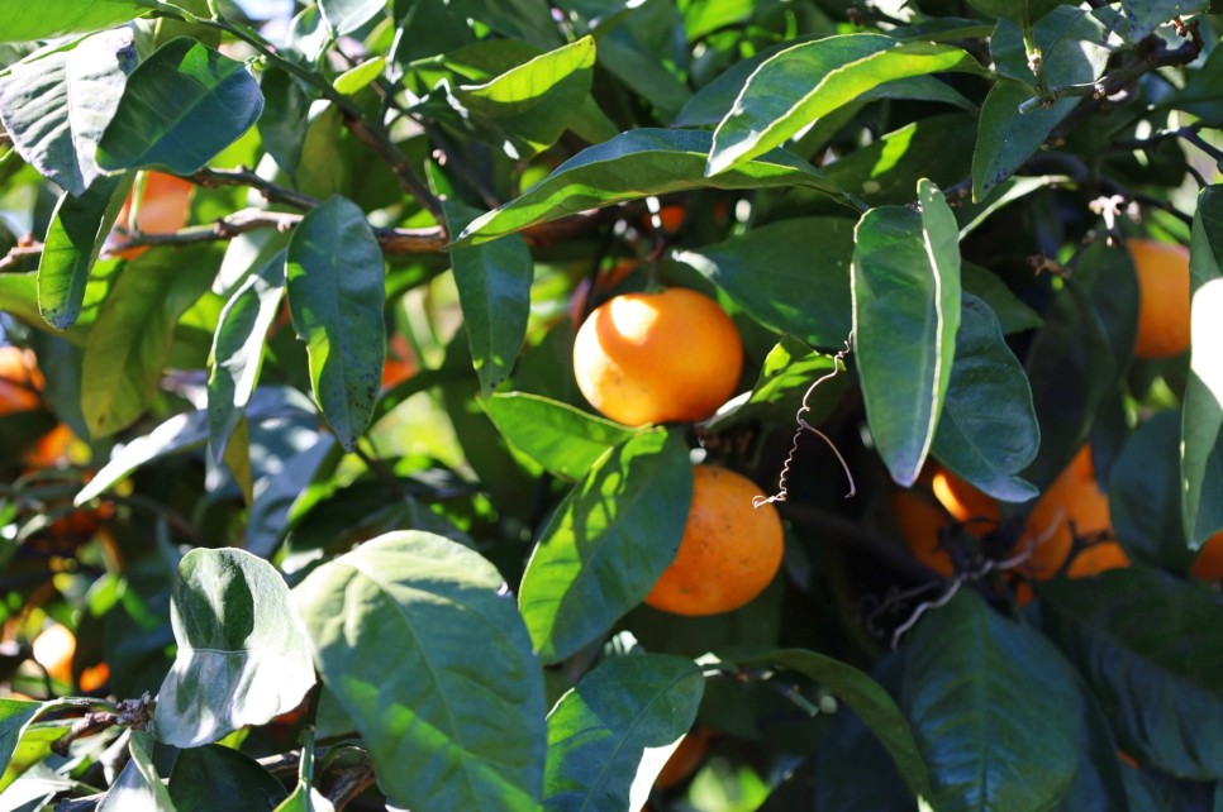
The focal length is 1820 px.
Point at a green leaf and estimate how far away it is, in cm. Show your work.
Pixel: (637, 181)
Opposite edges: (455, 242), (812, 166)
Apparent size = √((812 − 455)² + (242 − 166)²) = 365 px
Physical size ≈ 11.8 cm
Depth = focal length × physical size ÷ apparent size = 1820 × 11.8 ÷ 365 = 58.8 cm
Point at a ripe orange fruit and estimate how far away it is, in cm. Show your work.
Pixel: (657, 357)
Opposite edges: (574, 363), (742, 350)
Apparent size = √((742 − 574)² + (363 − 350)²) = 169 px
Physical size ≈ 6.4 cm
Depth = focal length × physical size ÷ apparent size = 1820 × 6.4 ÷ 169 = 68.9 cm
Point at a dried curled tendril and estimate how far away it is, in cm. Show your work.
Pixel: (813, 430)
Opposite edges: (784, 501), (851, 333)
Apparent size = √((851 − 784)² + (501 − 333)²) = 181 px
Physical size ≈ 6.3 cm
Depth = focal length × physical size ÷ apparent size = 1820 × 6.3 ÷ 181 = 63.3 cm
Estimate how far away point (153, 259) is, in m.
0.76
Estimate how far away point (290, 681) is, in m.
0.56
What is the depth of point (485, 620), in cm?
53.7
